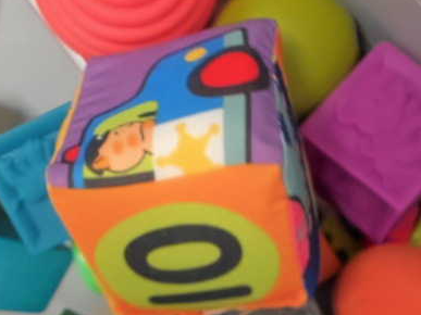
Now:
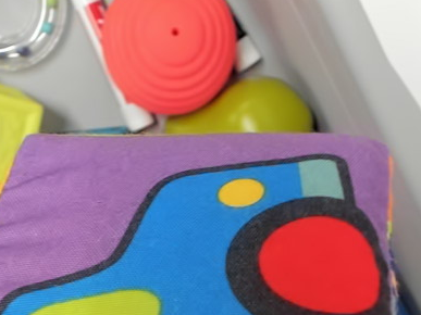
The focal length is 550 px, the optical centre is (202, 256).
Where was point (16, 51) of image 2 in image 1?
out of view
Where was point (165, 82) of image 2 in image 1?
[128, 15]
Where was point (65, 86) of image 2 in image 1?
[11, 70]
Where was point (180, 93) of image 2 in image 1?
[153, 29]
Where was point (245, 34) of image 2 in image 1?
out of view
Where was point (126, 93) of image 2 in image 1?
[81, 50]
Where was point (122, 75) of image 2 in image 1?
[66, 24]
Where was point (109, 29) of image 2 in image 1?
out of view
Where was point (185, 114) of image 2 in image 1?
hidden
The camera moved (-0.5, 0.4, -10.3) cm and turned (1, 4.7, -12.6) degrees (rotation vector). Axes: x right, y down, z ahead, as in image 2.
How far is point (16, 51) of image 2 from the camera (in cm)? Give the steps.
Match in image 1: out of view, so can't triangulate
Depth ≈ 37.0 cm
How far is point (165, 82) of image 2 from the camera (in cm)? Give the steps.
Match in image 1: (128, 15)
Lens distortion: small
Without the rotation = (128, 15) rotated by (-1, -4.7, 12.6) degrees = (136, 9)
Parallax in y = 9 − 82 = -73 px
Pixels from centre = 9 − 256 = -247 px
Depth = (focal length × move down − pixels from centre × move ahead) ÷ parallax = (550 × 0.4 − (-247) × (-10.3)) ÷ (-73) = (220 − 2544.1) ÷ (-73) = -2324.1 ÷ (-73) = 31.8 cm
